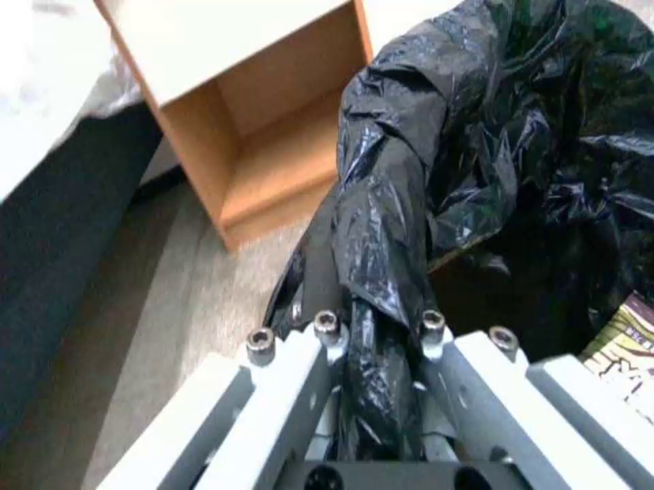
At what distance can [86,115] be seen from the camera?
55.6cm

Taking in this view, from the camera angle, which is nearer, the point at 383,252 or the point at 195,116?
the point at 383,252

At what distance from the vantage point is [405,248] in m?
0.104

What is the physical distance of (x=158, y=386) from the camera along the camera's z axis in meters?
0.601

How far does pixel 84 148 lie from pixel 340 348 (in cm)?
61.2

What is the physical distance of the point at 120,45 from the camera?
533 millimetres

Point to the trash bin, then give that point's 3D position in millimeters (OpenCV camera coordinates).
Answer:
[518, 156], at (105, -36, 180)

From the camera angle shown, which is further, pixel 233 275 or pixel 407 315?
pixel 233 275

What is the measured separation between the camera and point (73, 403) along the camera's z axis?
25.97 inches

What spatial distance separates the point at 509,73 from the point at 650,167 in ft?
0.292

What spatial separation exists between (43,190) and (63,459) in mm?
375

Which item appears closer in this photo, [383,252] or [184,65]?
[383,252]

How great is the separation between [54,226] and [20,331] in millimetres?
120

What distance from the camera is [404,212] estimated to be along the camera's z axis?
0.107 meters

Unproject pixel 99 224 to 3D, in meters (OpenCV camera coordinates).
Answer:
(-0.371, -0.025, 0.542)

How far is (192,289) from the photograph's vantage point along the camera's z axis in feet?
2.395

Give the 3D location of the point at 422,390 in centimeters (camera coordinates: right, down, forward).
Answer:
(2.8, 3.2, 9.6)

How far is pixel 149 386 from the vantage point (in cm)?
61.1
